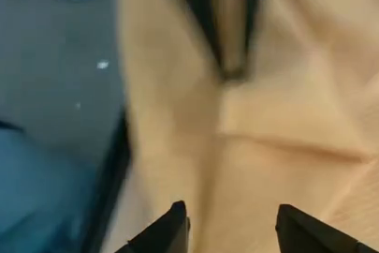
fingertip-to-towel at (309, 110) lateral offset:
0.053m right
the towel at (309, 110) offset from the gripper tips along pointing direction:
0.107m
